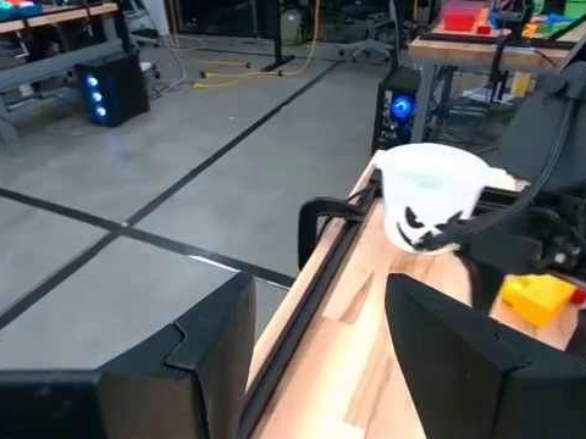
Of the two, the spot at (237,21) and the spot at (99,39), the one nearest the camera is the spot at (99,39).
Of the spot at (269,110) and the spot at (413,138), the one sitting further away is the spot at (269,110).
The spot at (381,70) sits 4.44 m from the camera.
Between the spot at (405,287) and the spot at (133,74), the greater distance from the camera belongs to the spot at (133,74).
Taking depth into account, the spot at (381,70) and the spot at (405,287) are 4.77 m apart.
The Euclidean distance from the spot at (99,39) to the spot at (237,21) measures 2.44 m.
